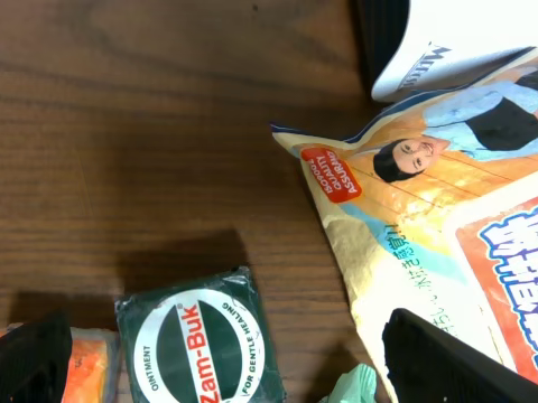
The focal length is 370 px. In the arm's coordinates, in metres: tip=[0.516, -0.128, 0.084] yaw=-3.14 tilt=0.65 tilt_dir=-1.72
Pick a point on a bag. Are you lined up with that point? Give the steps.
Bag: pixel (425, 207)
Where the gripper would land, going straight down: (204, 306)
Offset right in the image ≈ 0.080 m
Offset up in the image ≈ 0.040 m
Image right, in the arm's axes = (cos(yaw), sin(yaw)) = (cos(-3.14), sin(-3.14)) = (-1.000, -0.002)
Image up, in the arm's axes = (-sin(yaw), cos(yaw)) = (0.002, -1.000)
Move = offset right × image right + offset up × image up = 0.080 × (-1.000, -0.002) + 0.040 × (0.002, -1.000) = (-0.080, -0.040) m
New position = tip + move = (0.516, -0.128) + (-0.080, -0.040) = (0.436, -0.168) m
Distance to move = √((-0.080)² + (-0.040)²) = 0.089 m
Lined up (within 0.02 m)? 0.089 ≥ 0.02, so no
